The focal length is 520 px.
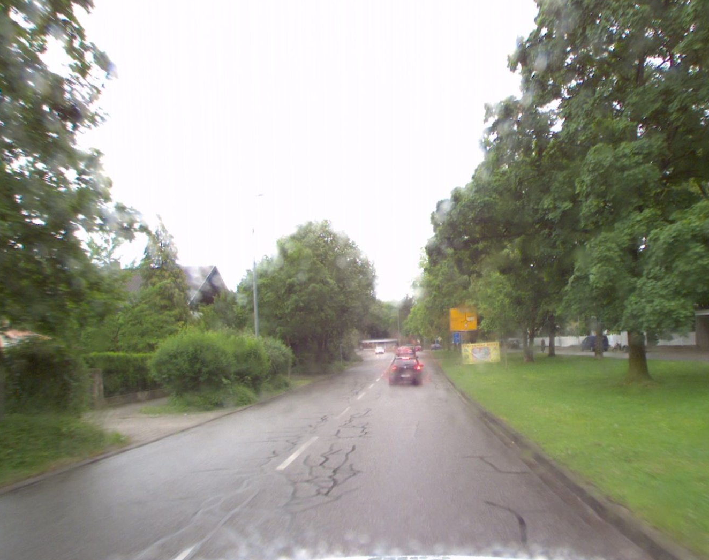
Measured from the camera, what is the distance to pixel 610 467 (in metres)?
5.54

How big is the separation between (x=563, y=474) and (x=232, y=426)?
8.98 meters

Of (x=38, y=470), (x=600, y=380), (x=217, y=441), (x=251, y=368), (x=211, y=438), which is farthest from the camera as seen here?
(x=251, y=368)

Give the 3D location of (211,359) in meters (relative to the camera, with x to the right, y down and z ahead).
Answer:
(-4.94, 2.82, 18.57)

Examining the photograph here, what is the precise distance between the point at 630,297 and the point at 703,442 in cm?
687

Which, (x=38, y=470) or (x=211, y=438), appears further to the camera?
(x=211, y=438)

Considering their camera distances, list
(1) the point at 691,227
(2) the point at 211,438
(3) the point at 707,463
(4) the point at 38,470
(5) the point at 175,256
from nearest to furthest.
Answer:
(3) the point at 707,463 → (4) the point at 38,470 → (2) the point at 211,438 → (1) the point at 691,227 → (5) the point at 175,256

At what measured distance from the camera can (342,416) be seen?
1297cm

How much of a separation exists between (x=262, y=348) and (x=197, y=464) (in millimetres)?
13749

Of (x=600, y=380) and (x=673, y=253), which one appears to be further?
(x=600, y=380)

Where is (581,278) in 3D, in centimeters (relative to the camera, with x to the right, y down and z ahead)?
(637, -4, 1411)

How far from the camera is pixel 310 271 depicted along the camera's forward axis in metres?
39.9

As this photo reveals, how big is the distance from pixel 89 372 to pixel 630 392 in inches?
554

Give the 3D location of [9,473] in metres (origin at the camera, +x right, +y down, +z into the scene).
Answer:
(-5.09, 2.88, 7.90)

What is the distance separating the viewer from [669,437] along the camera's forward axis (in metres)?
7.23

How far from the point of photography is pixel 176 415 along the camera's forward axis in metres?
16.4

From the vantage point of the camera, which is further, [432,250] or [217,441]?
[432,250]

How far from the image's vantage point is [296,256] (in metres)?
34.0

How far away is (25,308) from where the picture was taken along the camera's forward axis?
10812 mm

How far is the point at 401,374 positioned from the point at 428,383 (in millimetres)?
2137

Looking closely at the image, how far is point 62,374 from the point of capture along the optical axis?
10878mm

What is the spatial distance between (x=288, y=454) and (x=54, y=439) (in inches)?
178

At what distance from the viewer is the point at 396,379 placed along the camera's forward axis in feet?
84.6
